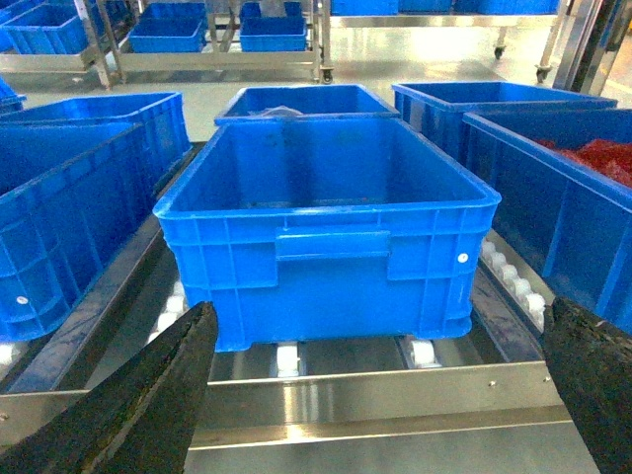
- d(point (360,291), point (354,218)) (metres): 0.09
- d(point (293,350), point (446,212)) (metres): 0.22
- d(point (612,233), point (481,234)) (metres): 0.17
- range to point (612,233) (metres): 0.43
- point (446,212) depth estimate (metres): 0.37
- more distant of point (354,218) / point (293,350): point (293,350)
- point (360,291) z-depth (metres): 0.41
- less depth (point (481,234) vs point (225,160)): point (481,234)
